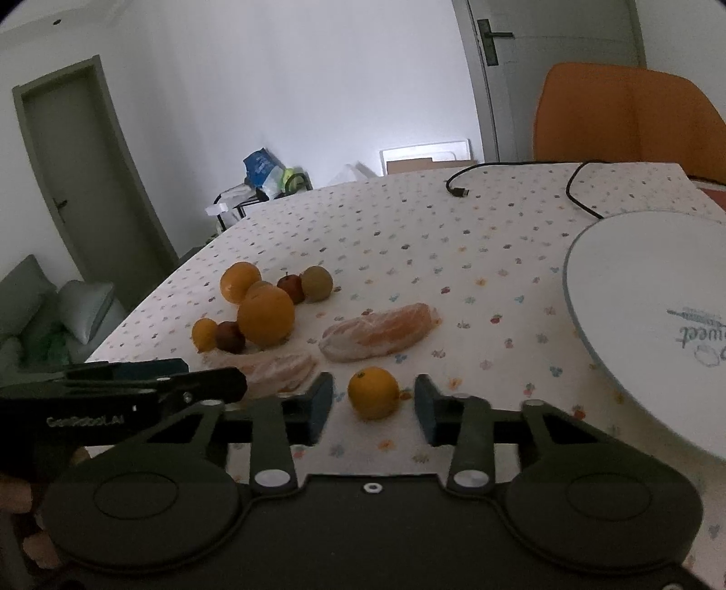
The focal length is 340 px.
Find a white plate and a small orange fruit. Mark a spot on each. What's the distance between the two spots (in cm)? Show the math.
White plate: at (646, 275), depth ≈ 16.7 cm
Small orange fruit: at (374, 392), depth ≈ 15.5 cm
Gap across the image ≈ 18.6 cm
Depth gap = 16.7 - 15.5 = 1.2 cm
Distance = √(gap across the image² + depth gap²) = √(18.6² + 1.2²) = 18.6 cm
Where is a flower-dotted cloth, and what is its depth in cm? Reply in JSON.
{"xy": [482, 257], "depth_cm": 25.2}
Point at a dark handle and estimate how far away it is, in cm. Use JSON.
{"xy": [485, 27], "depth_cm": 106.1}
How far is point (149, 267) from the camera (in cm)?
224.8
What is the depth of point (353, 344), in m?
0.19
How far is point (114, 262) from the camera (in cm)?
197.5
